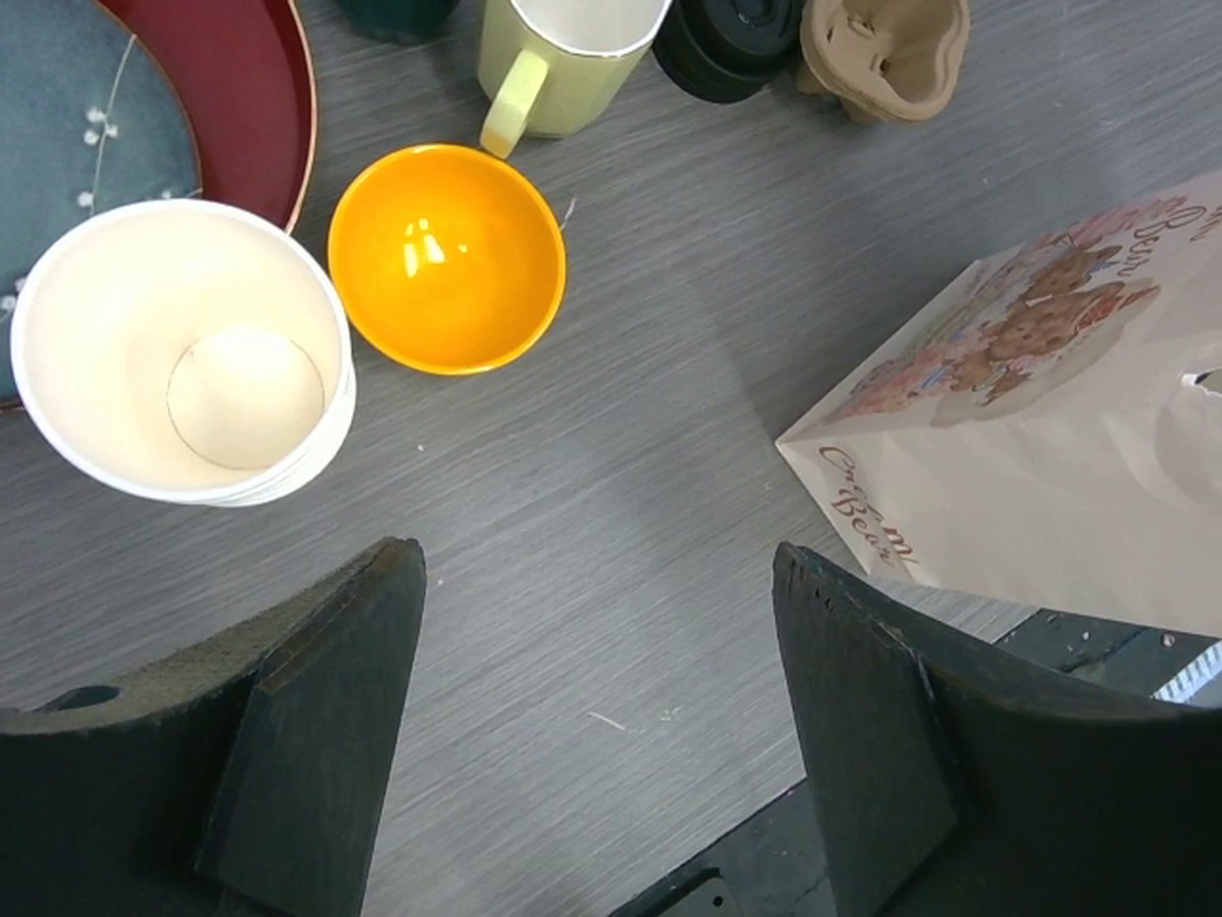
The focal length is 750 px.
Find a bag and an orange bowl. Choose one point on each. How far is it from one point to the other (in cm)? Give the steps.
Bag: at (1020, 449), depth ≈ 30.4 cm
Orange bowl: at (447, 243), depth ≈ 39.1 cm
Offset across the image ≈ 27.5 cm
Depth offset = 39.1 − 30.4 = 8.7 cm
Total distance = √(offset across the image² + depth offset²) = √(27.5² + 8.7²) = 28.8 cm
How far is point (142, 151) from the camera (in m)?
0.35
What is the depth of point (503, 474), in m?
0.42
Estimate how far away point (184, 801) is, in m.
0.07
